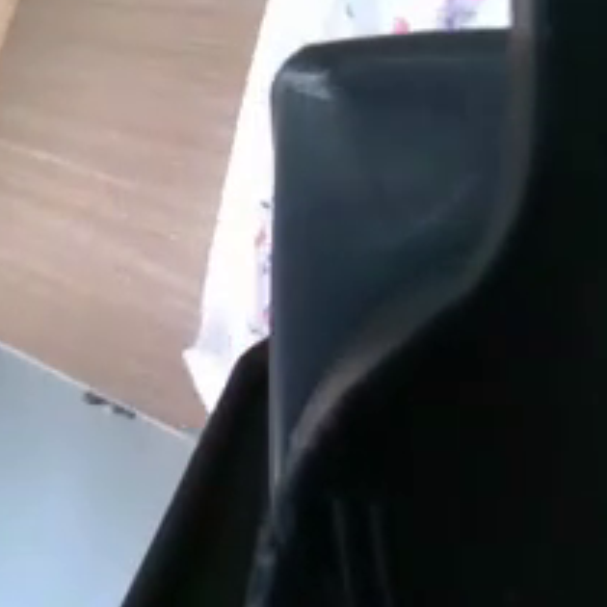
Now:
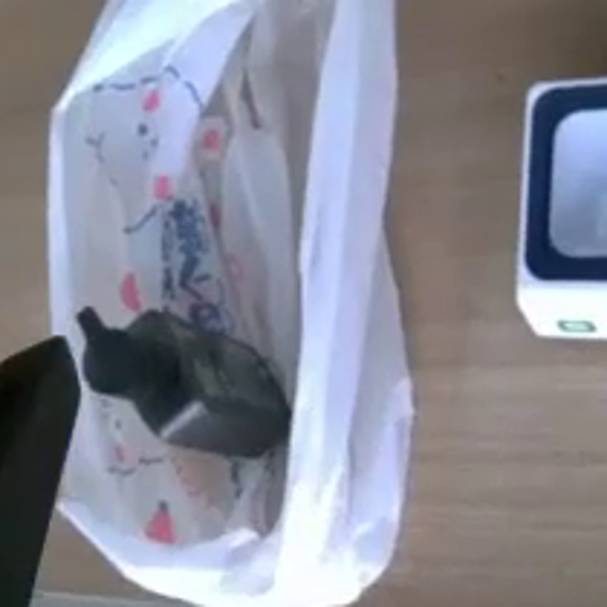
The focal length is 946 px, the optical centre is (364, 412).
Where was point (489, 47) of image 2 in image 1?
out of view
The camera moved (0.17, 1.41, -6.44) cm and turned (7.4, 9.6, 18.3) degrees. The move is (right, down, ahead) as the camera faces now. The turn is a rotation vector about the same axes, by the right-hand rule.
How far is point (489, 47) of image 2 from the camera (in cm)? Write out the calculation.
Same point in image 1: out of view, so can't triangulate
Estimated depth ≈ 52.4 cm
